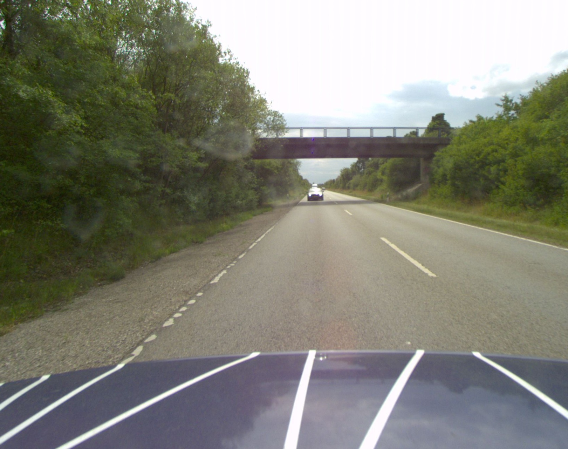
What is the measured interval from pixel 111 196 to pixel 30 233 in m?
2.01

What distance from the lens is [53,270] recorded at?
760 centimetres

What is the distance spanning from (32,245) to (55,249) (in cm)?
59

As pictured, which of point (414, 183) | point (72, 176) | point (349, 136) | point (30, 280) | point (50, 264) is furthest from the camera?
point (414, 183)

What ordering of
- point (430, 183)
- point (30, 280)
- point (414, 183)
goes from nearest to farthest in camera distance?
point (30, 280), point (430, 183), point (414, 183)

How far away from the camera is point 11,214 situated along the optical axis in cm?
797

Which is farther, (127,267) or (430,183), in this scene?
(430,183)

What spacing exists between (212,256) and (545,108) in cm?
2322

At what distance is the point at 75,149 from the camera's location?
21.7ft

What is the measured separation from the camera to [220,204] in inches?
689

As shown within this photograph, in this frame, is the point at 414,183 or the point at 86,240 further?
the point at 414,183

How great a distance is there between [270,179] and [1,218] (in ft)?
122

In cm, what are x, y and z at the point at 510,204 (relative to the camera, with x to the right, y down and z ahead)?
(1134, -98, 1488)

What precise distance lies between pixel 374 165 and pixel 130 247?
6355 centimetres

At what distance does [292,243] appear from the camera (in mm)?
9593

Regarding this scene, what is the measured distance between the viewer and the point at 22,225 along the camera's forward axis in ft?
26.4

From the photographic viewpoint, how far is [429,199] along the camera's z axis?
82.7ft

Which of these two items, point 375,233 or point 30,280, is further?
point 375,233

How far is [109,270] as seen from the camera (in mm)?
8182

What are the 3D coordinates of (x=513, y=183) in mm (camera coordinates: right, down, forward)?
(11490, -2016, 14809)

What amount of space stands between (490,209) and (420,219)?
14.5ft

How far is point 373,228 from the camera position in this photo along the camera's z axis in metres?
11.9

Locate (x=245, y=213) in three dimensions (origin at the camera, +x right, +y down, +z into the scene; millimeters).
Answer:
(-2569, -845, 22594)
